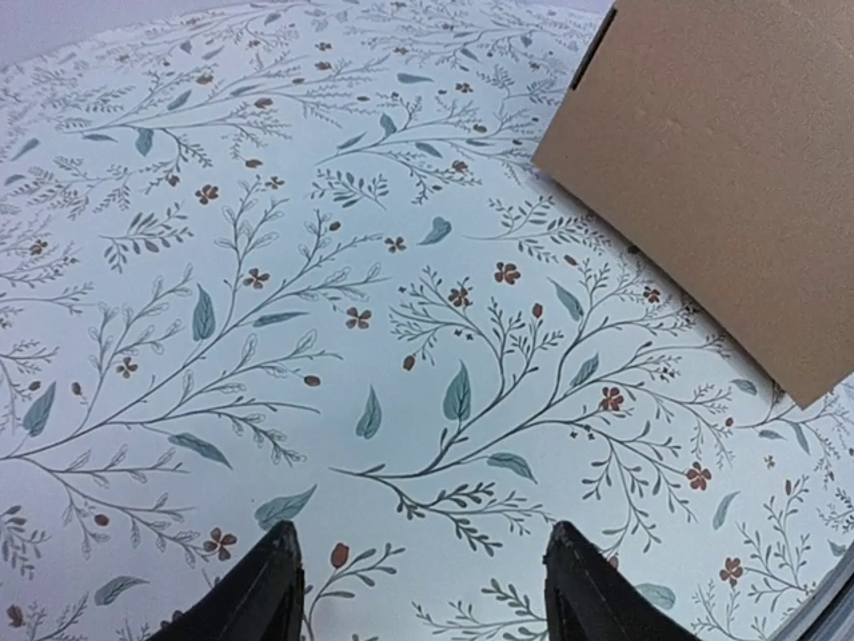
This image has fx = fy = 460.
Does reaching the paper box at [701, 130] mean moving the hand left or right? right
Along the approach axis only, how far from the fingertips to the paper box, in m? 0.180
